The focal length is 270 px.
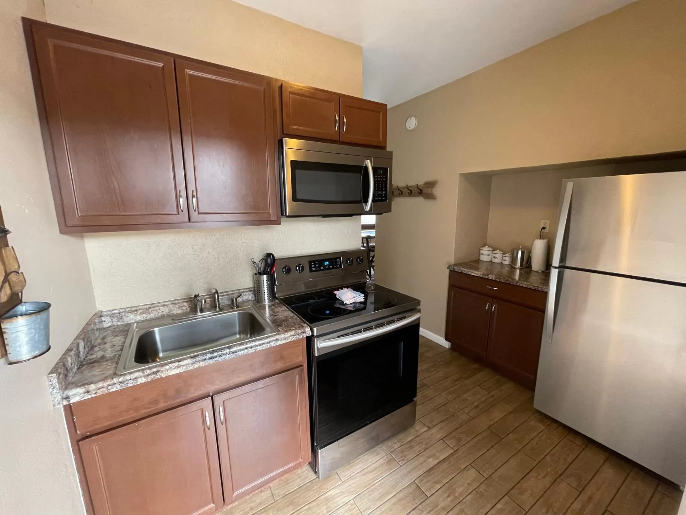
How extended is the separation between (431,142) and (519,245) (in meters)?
1.37

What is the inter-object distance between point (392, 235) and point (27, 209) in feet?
10.1

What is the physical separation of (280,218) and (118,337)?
39.0 inches

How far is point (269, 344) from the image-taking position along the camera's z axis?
4.29 ft

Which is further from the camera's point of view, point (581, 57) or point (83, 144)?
point (581, 57)

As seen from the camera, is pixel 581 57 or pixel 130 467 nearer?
pixel 130 467

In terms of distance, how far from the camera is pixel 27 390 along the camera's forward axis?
2.57 ft

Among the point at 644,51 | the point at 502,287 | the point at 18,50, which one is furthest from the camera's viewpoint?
the point at 502,287

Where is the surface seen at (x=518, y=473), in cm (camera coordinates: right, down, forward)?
(102, 125, 159)

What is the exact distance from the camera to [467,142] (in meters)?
2.53

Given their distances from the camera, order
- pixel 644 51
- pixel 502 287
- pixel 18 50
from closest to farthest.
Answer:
pixel 18 50
pixel 644 51
pixel 502 287

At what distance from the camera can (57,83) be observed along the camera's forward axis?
3.45 ft

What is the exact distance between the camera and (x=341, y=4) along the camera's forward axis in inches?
61.9

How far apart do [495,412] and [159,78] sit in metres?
2.89

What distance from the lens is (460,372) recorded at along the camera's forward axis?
2.53 metres

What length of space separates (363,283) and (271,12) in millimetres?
1825

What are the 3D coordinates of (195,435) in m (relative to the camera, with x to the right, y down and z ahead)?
(-0.64, 0.78, 1.20)

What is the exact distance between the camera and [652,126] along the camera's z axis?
156 cm

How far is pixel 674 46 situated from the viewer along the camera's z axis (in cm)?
146

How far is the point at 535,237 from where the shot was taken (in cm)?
260

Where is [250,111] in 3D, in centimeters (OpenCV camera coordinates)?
(-48, -75, 142)

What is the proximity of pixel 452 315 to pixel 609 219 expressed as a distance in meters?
1.57

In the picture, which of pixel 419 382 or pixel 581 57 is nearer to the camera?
pixel 581 57
